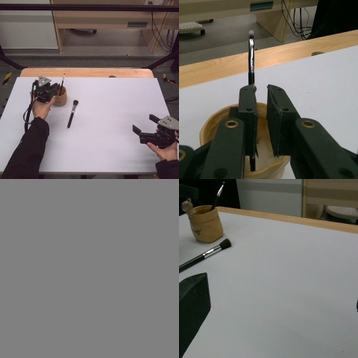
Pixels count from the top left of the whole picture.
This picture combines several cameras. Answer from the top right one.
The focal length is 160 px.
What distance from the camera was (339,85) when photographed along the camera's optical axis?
0.316 m

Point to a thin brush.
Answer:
[251, 59]

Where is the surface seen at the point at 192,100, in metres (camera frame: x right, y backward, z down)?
(-0.121, -0.245, 0.017)

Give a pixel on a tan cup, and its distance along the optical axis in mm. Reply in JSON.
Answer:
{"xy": [209, 126], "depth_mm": 122}

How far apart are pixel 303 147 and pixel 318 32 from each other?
151.5 centimetres

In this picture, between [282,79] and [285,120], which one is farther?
[282,79]

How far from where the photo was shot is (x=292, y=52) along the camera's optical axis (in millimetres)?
421

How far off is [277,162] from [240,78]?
8.10 inches

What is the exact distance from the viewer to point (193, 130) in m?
0.209

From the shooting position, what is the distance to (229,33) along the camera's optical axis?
1728 mm

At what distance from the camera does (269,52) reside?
0.409 metres

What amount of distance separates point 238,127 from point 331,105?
240 mm

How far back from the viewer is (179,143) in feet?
0.628

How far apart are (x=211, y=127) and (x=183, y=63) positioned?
133.8 centimetres

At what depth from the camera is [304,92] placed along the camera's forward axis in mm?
292

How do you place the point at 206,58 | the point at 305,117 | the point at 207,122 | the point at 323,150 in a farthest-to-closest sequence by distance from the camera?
the point at 206,58 → the point at 305,117 → the point at 207,122 → the point at 323,150

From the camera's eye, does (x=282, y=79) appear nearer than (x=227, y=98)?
No

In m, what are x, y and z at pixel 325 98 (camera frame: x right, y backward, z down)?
(0.094, -0.288, 0.014)

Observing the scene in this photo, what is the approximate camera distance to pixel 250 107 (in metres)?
0.080
